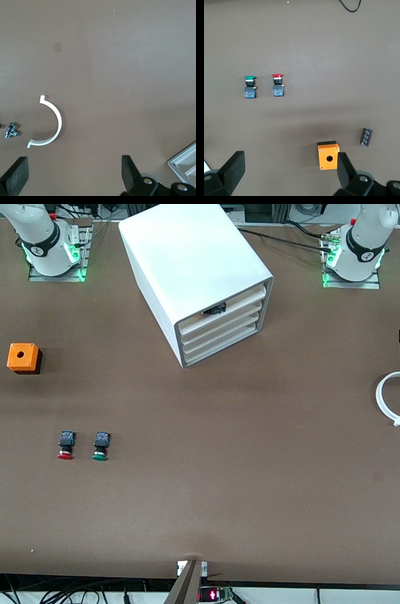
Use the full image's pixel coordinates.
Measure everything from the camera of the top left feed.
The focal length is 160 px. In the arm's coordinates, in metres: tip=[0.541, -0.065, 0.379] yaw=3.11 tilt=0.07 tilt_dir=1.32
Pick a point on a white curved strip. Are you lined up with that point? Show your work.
White curved strip: at (59, 121)
Spot straight below the gripper: (84, 99)
Error right in the picture ≈ -0.087 m
Error up in the picture ≈ -0.073 m
Picture right, in the arm's axes = (cos(yaw), sin(yaw)) = (cos(3.11), sin(3.11)) = (-1.000, 0.032)
Picture up, in the arm's axes = (-sin(yaw), cos(yaw)) = (-0.032, -1.000)
Move = error right × picture right + error up × picture up = -0.087 × (-1.000, 0.032) + (-0.073) × (-0.032, -1.000) = (0.089, 0.070) m
Goal = tip + move = (0.541, -0.065) + (0.089, 0.070) = (0.630, 0.005) m
Distance to move = √(0.089² + 0.070²) = 0.113 m
Lined up (within 0.02 m)? 0.113 ≥ 0.02, so no
